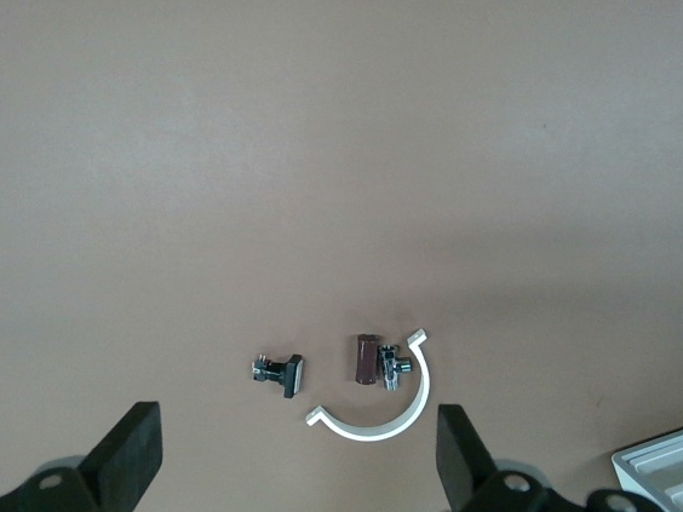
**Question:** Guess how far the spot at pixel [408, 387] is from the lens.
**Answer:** Roughly 648 mm.

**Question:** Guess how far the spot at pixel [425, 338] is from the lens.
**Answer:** Roughly 637 mm.

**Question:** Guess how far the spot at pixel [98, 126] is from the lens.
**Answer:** Roughly 587 mm.

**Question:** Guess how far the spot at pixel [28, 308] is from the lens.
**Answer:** Roughly 620 mm.

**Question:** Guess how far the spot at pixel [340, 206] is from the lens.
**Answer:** Roughly 609 mm.

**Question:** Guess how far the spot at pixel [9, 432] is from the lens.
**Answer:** Roughly 646 mm.

